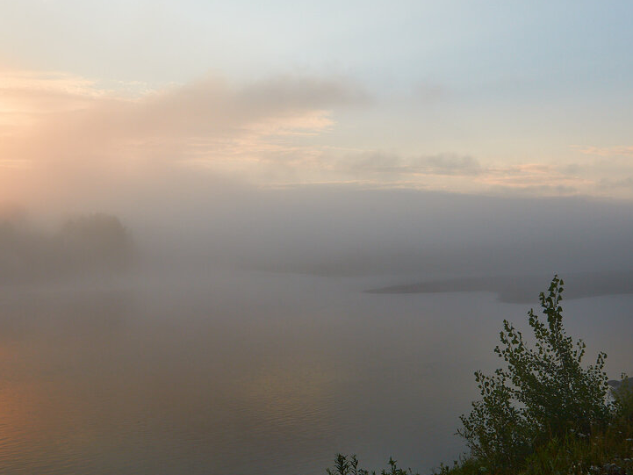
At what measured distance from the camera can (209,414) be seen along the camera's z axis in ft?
115

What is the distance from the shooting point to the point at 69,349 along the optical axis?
207 feet

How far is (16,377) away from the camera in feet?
153

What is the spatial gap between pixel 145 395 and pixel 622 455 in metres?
36.3

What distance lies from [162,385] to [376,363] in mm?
20290

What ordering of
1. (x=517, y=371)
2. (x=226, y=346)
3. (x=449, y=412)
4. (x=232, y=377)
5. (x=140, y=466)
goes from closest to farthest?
(x=517, y=371), (x=140, y=466), (x=449, y=412), (x=232, y=377), (x=226, y=346)

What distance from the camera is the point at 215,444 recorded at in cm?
2885

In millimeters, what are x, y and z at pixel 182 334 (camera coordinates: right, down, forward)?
(-18190, 13296, 75163)

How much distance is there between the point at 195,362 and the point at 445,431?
102 feet

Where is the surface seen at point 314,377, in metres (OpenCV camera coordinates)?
(-0.19, 11.71, 46.68)

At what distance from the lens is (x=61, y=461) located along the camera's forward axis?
26.1 meters

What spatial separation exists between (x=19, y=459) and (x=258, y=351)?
35257 millimetres

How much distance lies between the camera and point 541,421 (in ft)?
46.9

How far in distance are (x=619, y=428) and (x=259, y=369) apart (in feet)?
133

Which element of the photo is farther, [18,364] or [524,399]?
[18,364]

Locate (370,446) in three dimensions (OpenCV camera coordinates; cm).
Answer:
(269, 1049, 2802)

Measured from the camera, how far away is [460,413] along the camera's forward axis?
34399 mm

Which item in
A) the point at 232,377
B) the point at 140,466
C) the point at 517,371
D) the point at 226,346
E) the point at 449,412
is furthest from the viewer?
the point at 226,346

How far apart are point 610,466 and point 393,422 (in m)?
24.8

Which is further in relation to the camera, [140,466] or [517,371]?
[140,466]

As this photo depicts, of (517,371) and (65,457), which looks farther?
(65,457)

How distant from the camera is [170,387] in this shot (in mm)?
43704

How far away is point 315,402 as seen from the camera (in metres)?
37.9
